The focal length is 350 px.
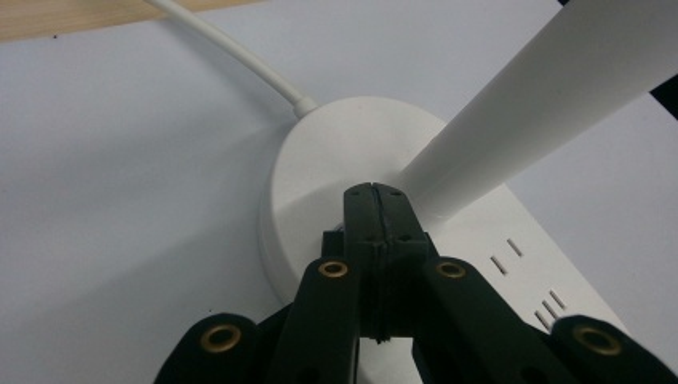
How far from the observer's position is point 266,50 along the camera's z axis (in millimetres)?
178

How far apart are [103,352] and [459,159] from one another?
0.116 metres

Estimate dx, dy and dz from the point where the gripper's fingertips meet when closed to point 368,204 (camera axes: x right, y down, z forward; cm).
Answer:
(-0.2, -0.4, -2.4)

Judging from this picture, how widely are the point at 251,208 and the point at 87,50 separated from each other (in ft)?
0.315

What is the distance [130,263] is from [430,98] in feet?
0.566

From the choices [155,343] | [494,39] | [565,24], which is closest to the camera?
[565,24]

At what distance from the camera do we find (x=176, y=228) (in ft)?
0.407

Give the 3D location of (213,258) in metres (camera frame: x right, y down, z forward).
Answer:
(-0.045, 0.024, 0.123)

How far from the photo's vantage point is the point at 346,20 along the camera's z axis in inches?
8.27

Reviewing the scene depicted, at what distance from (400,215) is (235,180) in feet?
0.263

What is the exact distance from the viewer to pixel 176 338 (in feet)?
0.359

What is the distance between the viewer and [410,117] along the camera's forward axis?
14.5 centimetres

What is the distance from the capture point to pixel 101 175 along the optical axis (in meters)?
0.123

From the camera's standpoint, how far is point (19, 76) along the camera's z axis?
5.09 inches

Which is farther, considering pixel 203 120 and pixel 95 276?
pixel 203 120

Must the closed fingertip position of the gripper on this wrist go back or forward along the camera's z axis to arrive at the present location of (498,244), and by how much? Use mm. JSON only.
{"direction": "forward", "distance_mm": 18}

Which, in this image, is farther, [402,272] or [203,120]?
[203,120]

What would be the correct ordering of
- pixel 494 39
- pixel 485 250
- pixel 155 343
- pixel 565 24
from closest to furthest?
1. pixel 565 24
2. pixel 155 343
3. pixel 485 250
4. pixel 494 39

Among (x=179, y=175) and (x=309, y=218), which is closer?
(x=309, y=218)

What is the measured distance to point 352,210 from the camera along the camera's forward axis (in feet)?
0.284

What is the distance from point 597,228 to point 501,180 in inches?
6.26

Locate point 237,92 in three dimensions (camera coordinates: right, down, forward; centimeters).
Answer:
(-4.7, -4.6, 15.9)

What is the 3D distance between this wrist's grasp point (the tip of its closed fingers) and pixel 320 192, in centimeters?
1.7

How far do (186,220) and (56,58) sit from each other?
8.6 cm

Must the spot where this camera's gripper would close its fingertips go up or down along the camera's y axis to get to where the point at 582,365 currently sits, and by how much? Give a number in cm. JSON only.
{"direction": "down", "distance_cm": 1.8}

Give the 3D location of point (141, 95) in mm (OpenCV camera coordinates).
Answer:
(-81, -40, 142)

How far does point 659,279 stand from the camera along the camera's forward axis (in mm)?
203
